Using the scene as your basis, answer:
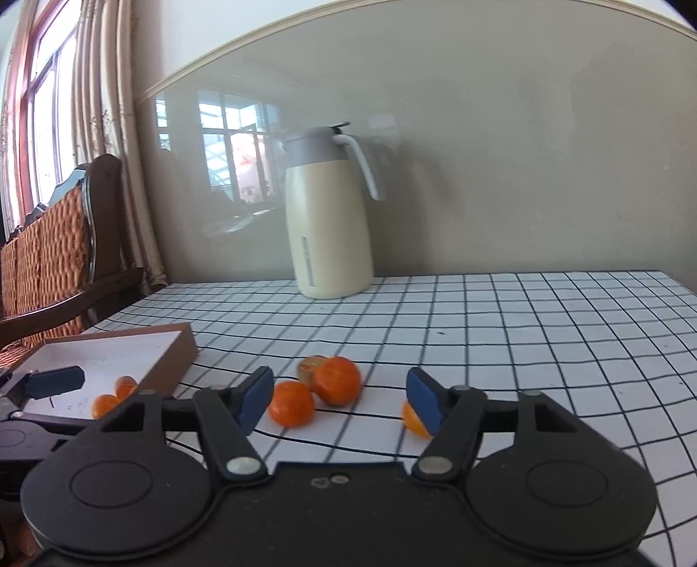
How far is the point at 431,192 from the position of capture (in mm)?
539

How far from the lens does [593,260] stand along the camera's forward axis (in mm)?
469

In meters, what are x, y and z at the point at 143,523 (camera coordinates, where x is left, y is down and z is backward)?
(0.032, 0.036, -0.036)

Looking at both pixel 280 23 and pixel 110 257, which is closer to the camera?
pixel 280 23

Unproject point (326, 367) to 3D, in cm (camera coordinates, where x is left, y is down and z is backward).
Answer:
(1.4, 5.8, -27.0)

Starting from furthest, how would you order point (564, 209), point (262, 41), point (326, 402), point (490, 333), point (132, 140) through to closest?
point (132, 140)
point (262, 41)
point (564, 209)
point (490, 333)
point (326, 402)

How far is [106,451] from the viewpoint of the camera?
5.0 centimetres

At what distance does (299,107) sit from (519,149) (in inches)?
16.48

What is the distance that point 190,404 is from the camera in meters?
0.084

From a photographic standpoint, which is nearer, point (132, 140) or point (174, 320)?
point (174, 320)

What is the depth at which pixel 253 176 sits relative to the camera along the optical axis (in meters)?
0.643

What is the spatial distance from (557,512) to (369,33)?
67.6cm

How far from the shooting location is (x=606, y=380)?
0.218 m

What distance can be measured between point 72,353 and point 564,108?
0.925 m

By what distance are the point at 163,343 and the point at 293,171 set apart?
317 mm

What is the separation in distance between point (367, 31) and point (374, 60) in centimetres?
7.0

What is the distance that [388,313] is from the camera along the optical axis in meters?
0.440

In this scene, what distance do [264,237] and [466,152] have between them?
17.46 inches

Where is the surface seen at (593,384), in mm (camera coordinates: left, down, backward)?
(-225, 77, -220)

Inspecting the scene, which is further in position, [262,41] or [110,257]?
[110,257]

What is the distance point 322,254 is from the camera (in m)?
0.494

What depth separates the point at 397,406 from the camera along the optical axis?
0.262m

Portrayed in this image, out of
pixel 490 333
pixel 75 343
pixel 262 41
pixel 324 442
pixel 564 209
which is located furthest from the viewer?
pixel 262 41
